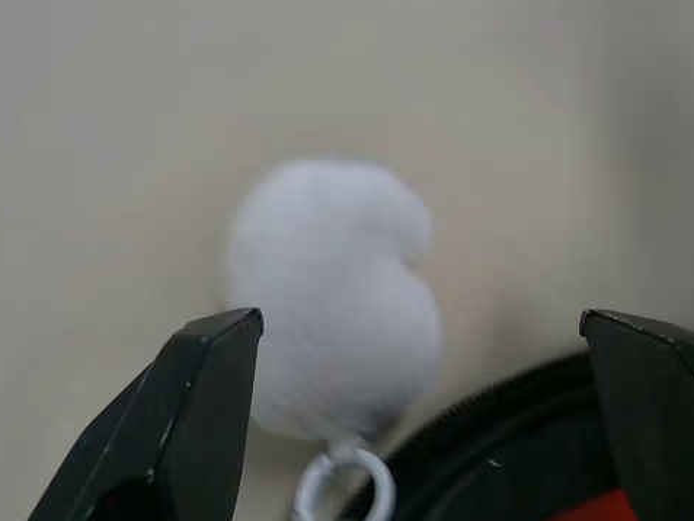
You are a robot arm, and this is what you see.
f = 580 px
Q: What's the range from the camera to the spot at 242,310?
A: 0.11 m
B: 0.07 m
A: A
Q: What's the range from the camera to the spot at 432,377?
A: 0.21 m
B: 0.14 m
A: B
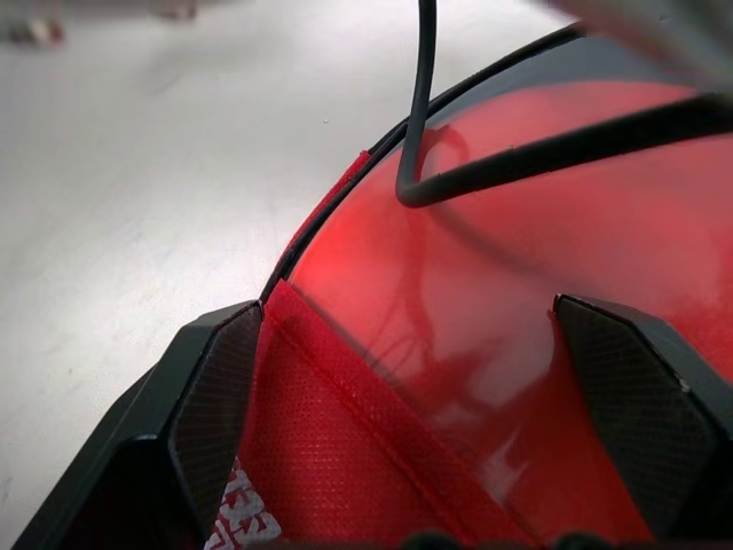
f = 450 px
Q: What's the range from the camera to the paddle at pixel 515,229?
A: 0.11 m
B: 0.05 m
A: A
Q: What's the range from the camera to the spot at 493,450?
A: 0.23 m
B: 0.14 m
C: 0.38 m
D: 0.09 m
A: D
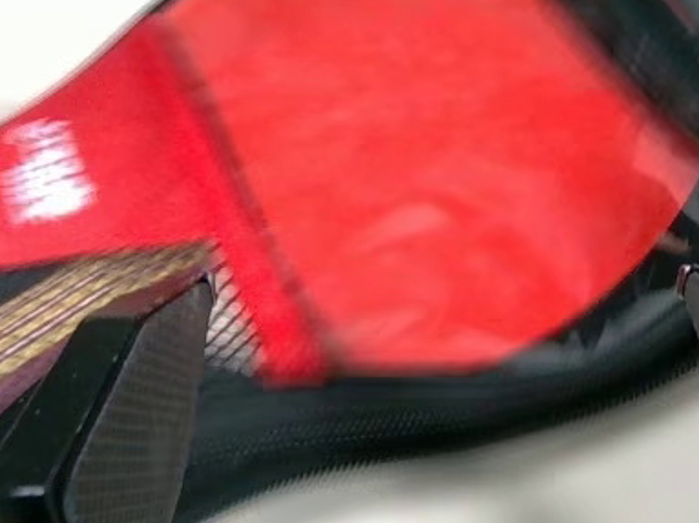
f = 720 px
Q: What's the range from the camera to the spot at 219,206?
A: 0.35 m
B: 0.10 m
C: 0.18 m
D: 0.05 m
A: C
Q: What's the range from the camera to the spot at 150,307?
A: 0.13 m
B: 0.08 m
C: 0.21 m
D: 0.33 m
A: B
